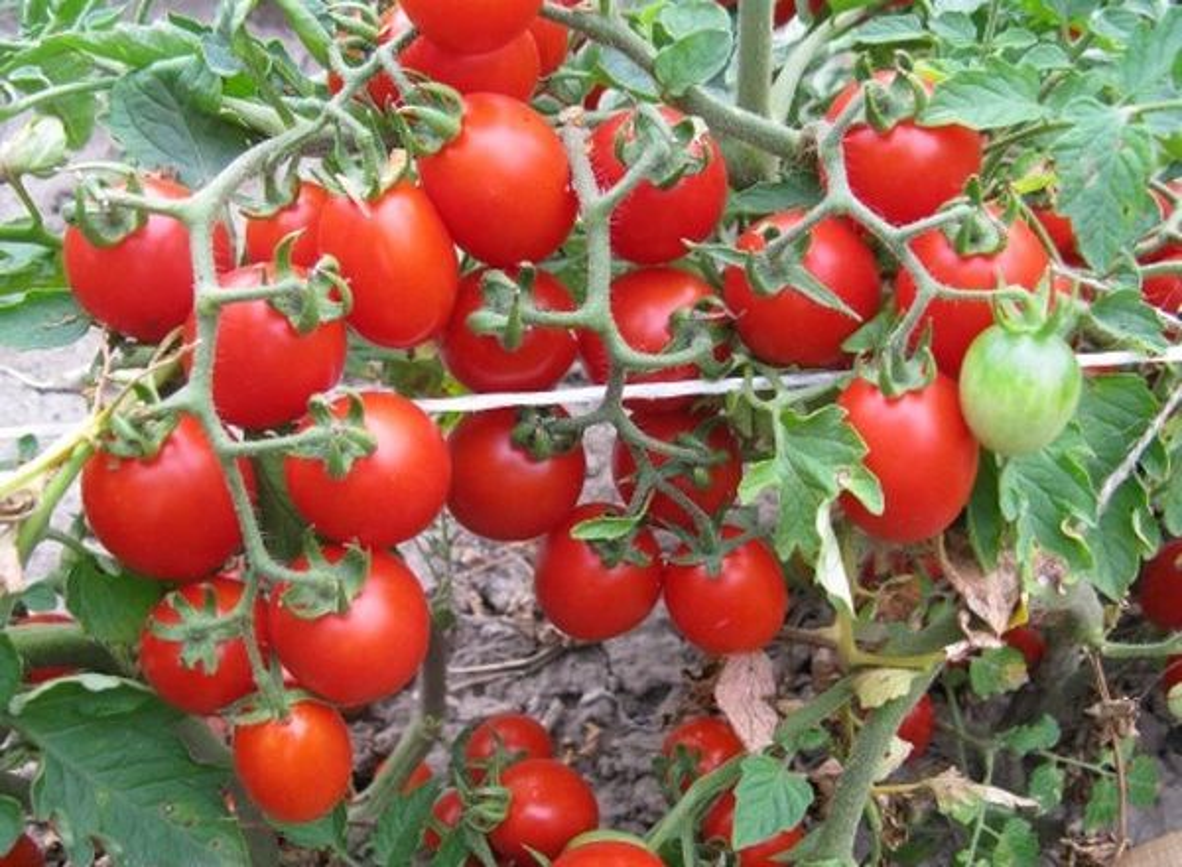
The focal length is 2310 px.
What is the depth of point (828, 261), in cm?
65.8
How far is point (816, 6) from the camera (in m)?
0.766
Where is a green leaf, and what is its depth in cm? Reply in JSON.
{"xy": [1104, 178], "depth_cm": 62.4}
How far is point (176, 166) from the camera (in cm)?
69.9
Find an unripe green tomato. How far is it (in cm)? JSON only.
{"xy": [1019, 389], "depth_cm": 60.7}
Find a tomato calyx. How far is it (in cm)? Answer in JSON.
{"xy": [326, 582], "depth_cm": 64.5}
